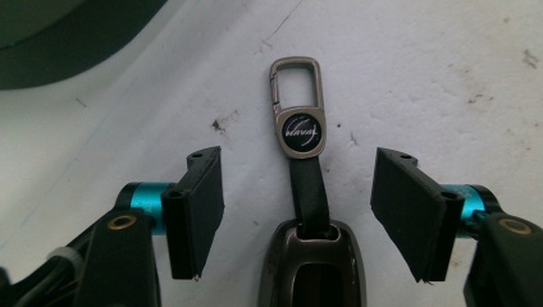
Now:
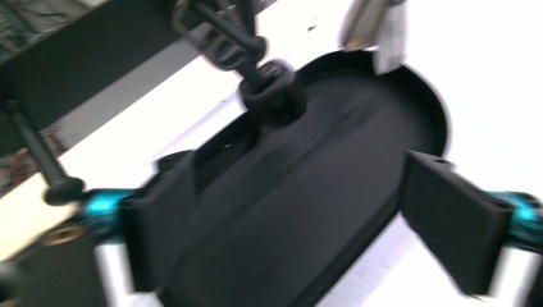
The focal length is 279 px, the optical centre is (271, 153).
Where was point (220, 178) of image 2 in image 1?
out of view
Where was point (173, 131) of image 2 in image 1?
out of view
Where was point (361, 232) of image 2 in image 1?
out of view
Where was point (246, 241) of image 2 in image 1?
out of view
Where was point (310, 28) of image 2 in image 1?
out of view
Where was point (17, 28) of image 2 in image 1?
out of view
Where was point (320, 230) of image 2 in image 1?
out of view
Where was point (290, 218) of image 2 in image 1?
out of view
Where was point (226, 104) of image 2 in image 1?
out of view
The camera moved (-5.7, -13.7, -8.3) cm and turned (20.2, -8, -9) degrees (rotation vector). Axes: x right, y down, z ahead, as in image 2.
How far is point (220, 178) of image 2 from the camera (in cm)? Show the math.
Same point in image 1: out of view, so can't triangulate
Depth by eye ≈ 26.1 cm
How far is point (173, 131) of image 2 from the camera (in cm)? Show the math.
Same point in image 1: out of view, so can't triangulate
Depth by eye ≈ 30.0 cm
